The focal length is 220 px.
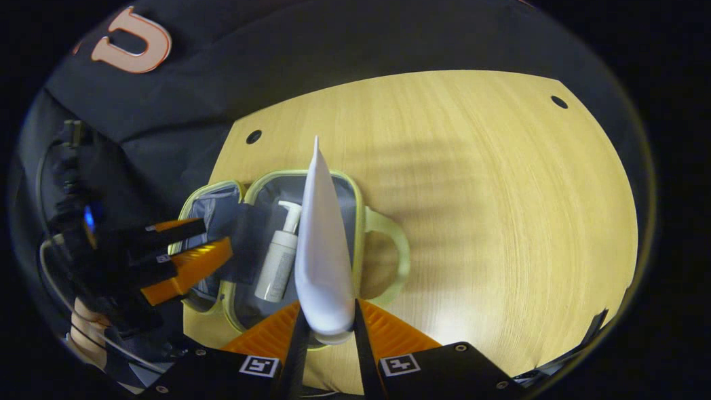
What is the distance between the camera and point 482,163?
0.341 metres

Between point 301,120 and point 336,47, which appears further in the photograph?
point 301,120

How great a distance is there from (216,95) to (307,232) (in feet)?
2.017

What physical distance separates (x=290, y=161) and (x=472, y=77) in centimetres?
54.4

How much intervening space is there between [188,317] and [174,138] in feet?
2.138

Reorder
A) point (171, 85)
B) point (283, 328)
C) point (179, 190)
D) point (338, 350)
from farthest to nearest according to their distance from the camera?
point (179, 190), point (171, 85), point (338, 350), point (283, 328)

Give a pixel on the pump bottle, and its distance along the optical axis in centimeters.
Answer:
(279,259), 30.4 centimeters

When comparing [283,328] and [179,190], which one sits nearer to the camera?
[283,328]

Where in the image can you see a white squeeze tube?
[321, 255]

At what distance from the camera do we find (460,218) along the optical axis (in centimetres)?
31.3

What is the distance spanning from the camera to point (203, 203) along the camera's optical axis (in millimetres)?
383

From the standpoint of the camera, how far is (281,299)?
0.293m

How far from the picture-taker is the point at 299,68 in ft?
1.381

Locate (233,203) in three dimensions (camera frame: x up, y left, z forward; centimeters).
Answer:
(-0.7, 23.0, 36.3)

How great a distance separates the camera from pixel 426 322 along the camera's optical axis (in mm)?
254

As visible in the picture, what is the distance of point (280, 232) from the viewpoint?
0.322 meters

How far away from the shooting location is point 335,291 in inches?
3.95

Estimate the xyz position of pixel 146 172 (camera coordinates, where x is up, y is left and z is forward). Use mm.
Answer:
(123, 730, 493)

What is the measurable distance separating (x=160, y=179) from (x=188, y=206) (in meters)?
0.403

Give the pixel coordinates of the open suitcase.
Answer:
[358, 228]
